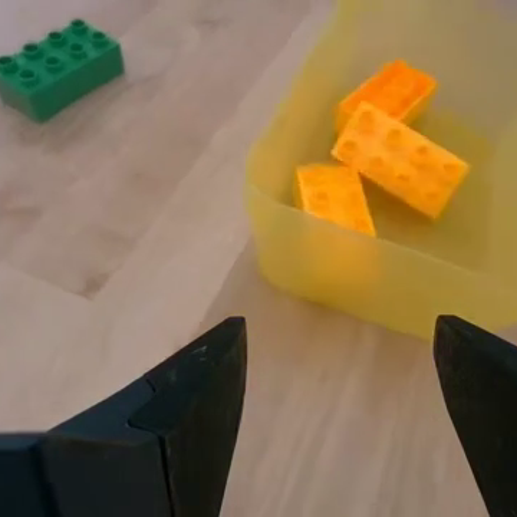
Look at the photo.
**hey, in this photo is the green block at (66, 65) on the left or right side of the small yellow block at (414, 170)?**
Left

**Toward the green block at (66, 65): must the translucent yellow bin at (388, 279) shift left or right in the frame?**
Left

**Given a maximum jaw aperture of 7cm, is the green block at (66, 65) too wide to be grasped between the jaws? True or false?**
False

